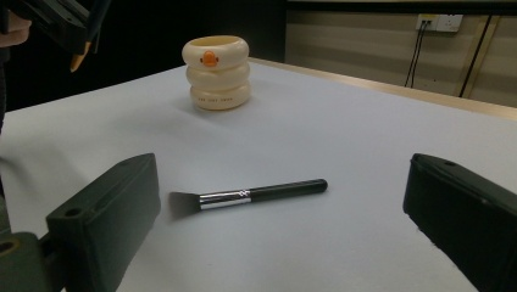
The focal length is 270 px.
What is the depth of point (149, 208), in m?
0.084
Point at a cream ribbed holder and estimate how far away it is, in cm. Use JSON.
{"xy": [213, 55], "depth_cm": 36.3}
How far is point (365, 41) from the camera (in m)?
1.425
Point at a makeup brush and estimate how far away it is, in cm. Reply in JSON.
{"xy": [187, 203], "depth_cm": 24.0}
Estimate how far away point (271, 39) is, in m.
1.365
